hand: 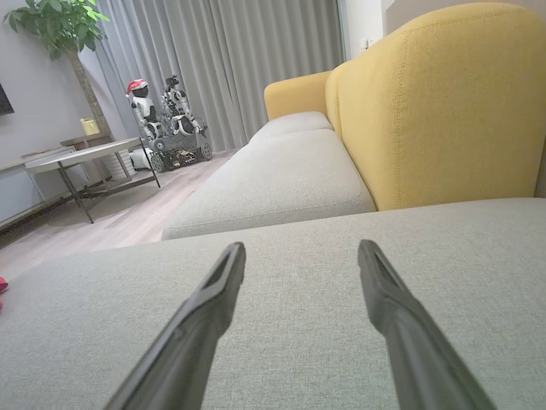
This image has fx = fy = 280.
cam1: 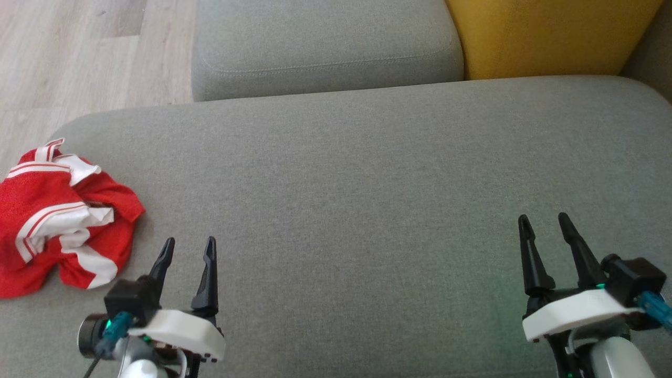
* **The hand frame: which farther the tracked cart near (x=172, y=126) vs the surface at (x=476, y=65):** tracked cart near (x=172, y=126)
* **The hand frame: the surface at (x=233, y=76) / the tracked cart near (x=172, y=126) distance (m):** 1.0
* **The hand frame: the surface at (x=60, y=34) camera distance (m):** 2.9
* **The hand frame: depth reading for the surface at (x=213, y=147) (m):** 4.0
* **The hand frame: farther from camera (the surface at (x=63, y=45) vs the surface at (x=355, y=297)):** surface at (x=63, y=45)
